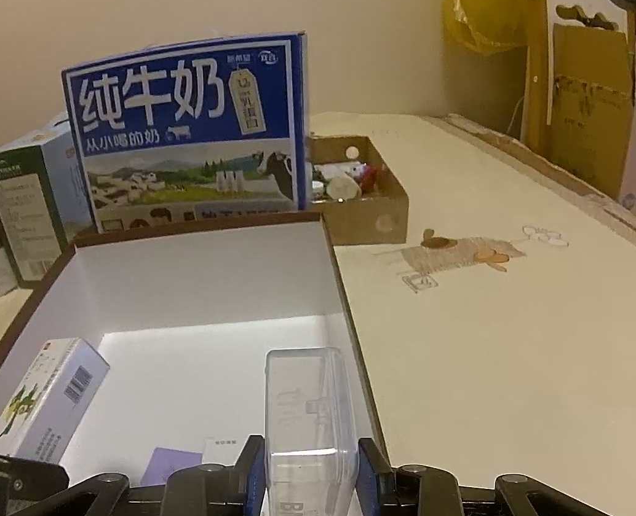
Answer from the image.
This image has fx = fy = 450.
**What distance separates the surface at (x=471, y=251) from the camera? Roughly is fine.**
~60 centimetres

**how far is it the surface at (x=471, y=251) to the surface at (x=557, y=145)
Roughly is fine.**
~58 centimetres

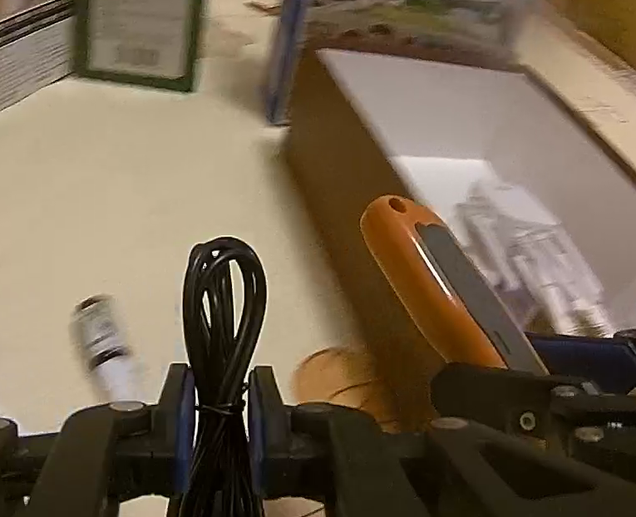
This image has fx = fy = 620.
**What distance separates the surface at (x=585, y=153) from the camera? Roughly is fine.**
~52 centimetres

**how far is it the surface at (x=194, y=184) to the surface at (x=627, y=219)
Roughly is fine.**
~37 centimetres

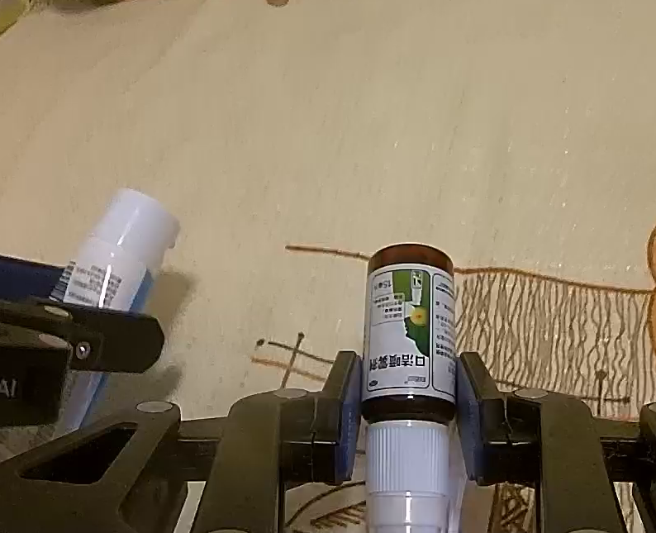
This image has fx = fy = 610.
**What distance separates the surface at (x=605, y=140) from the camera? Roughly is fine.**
~26 centimetres

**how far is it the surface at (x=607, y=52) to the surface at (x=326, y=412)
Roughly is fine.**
~29 centimetres

